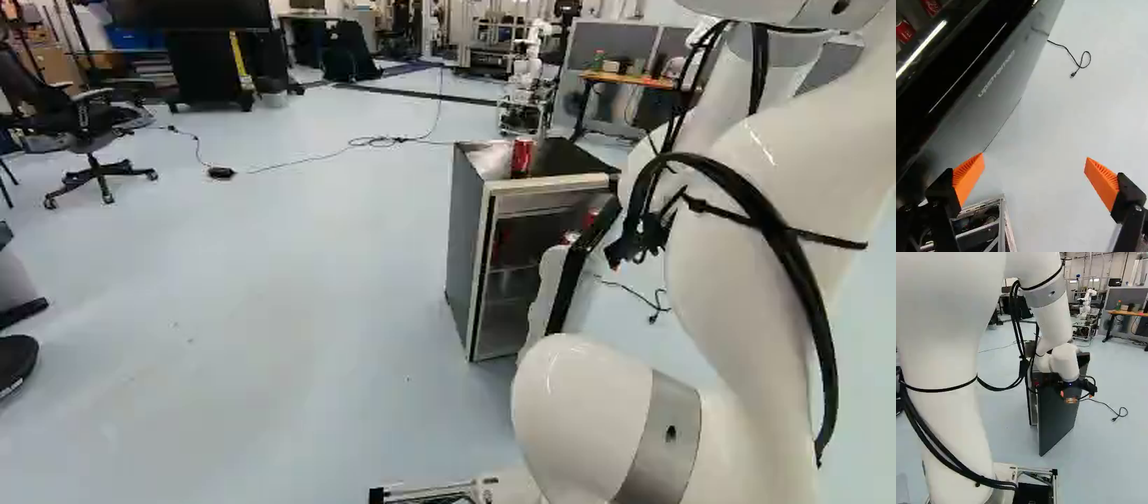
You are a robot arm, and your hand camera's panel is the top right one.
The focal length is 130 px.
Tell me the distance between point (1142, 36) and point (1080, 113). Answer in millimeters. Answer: 1054 millimeters.
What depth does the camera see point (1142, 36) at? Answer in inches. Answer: 44.4 inches.
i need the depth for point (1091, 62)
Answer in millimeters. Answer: 1033 millimeters.
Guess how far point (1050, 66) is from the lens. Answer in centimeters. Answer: 98.3 centimeters.
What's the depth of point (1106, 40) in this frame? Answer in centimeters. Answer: 106.9 centimeters.
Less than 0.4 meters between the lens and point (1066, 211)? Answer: No.
